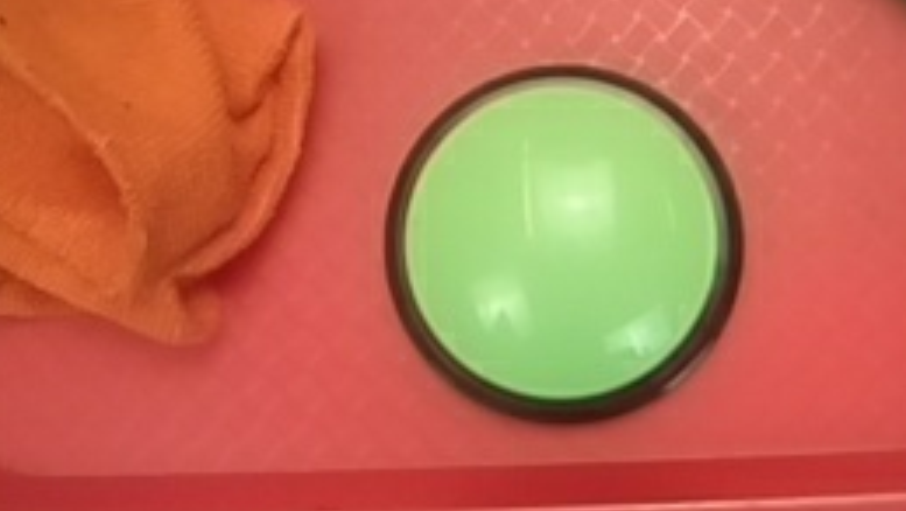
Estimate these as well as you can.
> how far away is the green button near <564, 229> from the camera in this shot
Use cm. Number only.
25.3
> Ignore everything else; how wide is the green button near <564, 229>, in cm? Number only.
7.6
